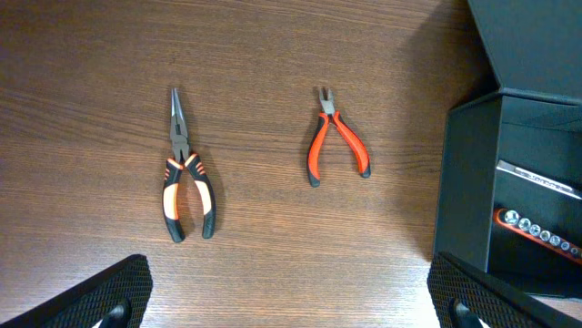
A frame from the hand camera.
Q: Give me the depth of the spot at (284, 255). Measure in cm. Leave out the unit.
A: 33.0
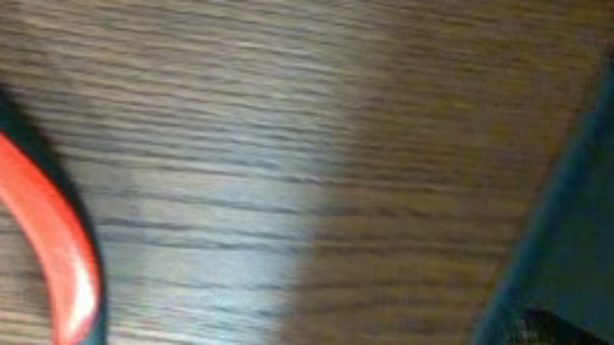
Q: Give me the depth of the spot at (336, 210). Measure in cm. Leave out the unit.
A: 16.8
